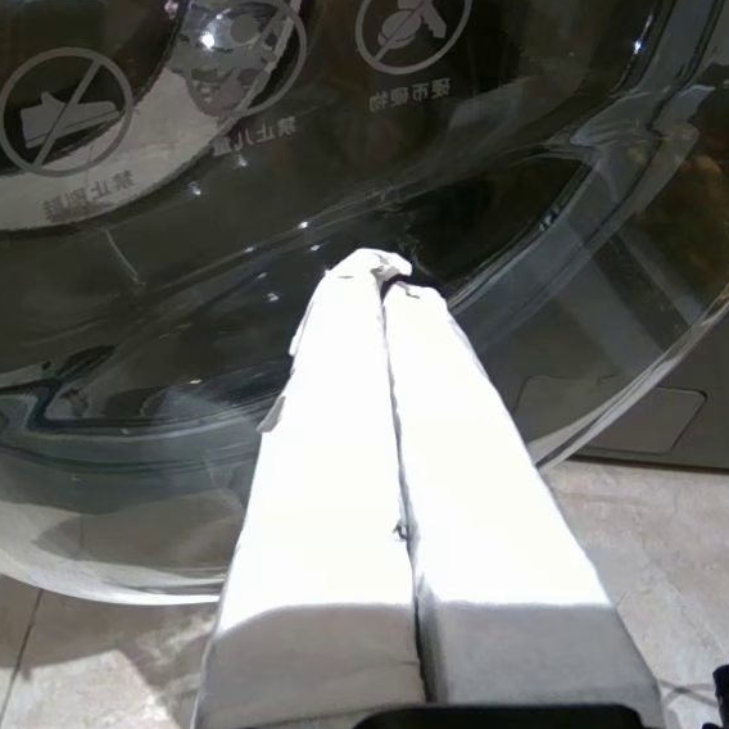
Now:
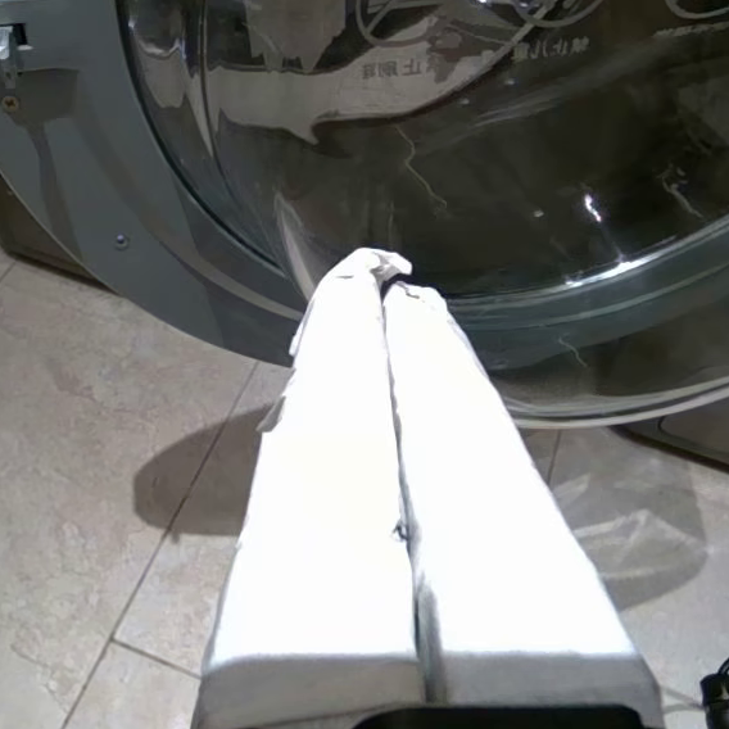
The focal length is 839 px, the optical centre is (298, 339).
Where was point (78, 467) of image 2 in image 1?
out of view
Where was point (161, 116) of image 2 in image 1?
out of view
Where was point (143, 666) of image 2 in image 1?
out of view
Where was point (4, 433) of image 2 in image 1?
out of view
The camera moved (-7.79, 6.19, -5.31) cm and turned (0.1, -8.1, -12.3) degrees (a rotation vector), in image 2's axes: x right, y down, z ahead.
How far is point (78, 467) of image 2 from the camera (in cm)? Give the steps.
Match in image 1: out of view, so can't triangulate
Estimated depth ~ 91.8 cm
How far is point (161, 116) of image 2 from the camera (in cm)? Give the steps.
Match in image 1: out of view, so can't triangulate
Estimated depth ~ 38.2 cm
